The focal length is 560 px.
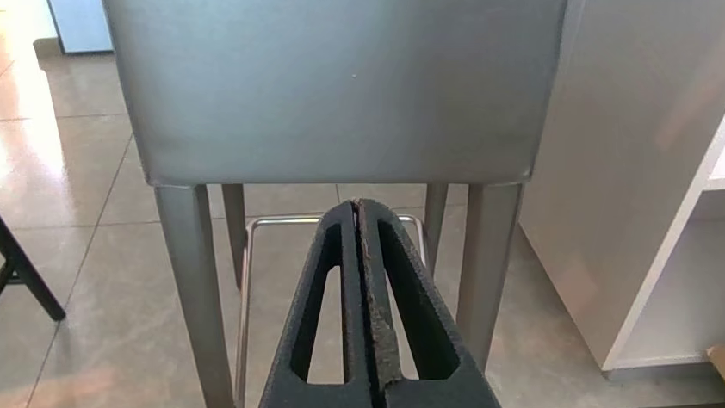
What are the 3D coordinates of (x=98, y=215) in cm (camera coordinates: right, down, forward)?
(-65.4, 2.8, 132.0)

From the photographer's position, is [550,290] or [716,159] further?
[550,290]

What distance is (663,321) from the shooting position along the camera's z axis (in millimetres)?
943

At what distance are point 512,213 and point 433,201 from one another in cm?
46.7

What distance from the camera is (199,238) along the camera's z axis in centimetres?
57.5

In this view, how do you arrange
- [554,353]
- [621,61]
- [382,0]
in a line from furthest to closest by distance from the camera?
[554,353], [621,61], [382,0]

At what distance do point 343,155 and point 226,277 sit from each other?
2.421 ft

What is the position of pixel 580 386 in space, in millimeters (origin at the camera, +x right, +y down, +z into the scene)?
(374, 316, 974)

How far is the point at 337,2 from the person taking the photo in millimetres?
434

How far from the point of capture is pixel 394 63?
0.47 meters

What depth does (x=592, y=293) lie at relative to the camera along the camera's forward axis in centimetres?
90.3

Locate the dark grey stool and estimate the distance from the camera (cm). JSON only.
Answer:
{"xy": [335, 51], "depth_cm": 45.7}

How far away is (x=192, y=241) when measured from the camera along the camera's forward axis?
0.57m

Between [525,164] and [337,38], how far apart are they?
21.1 centimetres

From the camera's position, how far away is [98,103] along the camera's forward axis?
1799mm

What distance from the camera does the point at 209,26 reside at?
43.8 centimetres

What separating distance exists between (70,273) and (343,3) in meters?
1.00

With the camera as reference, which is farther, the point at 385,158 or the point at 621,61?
the point at 621,61
